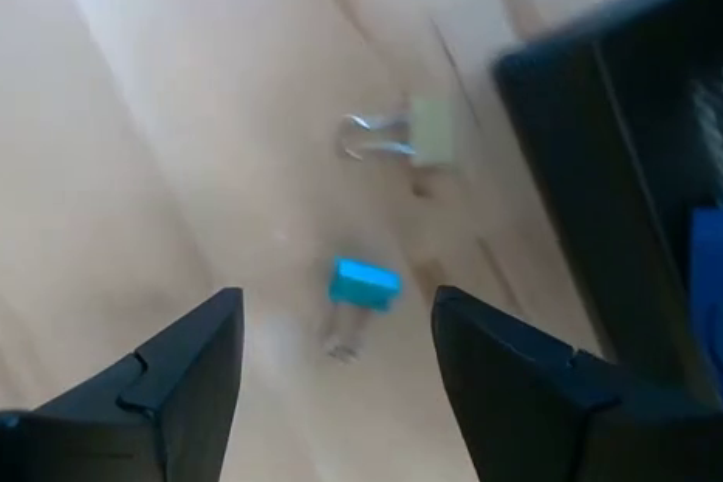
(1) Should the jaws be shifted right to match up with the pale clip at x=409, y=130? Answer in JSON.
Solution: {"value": true}
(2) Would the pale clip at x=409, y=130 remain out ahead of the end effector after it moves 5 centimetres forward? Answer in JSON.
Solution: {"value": false}
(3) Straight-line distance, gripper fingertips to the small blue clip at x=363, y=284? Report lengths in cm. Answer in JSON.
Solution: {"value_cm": 1}
